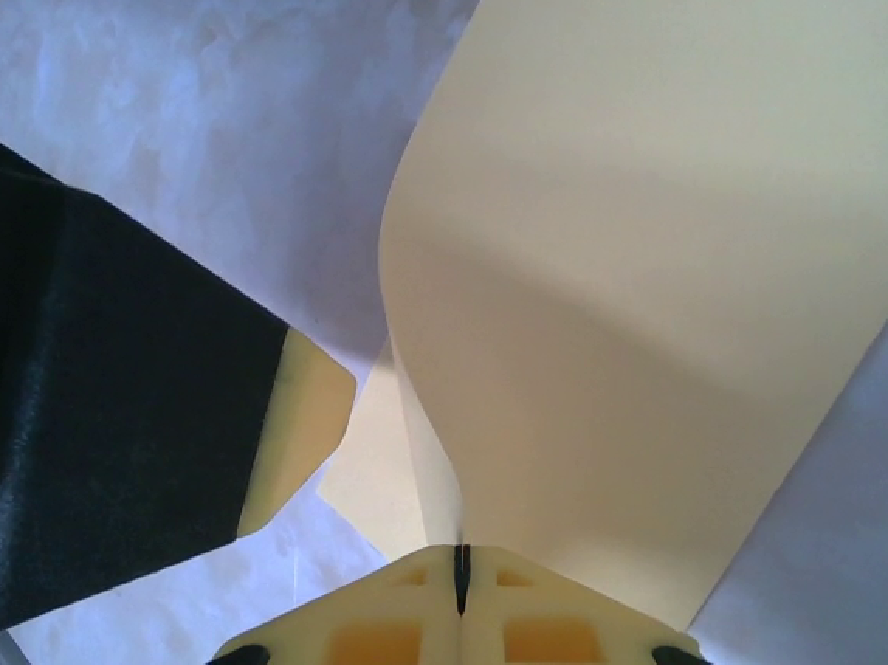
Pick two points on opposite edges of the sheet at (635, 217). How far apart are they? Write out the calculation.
Physical size ≈ 11.4 cm
Endpoints: (426, 113), (875, 337)
Size in pixels = √((875 − 426)² + (337 − 113)²) = 502 px
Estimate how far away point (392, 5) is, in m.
0.167
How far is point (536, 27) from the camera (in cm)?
14.3
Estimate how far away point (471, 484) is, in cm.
14.4
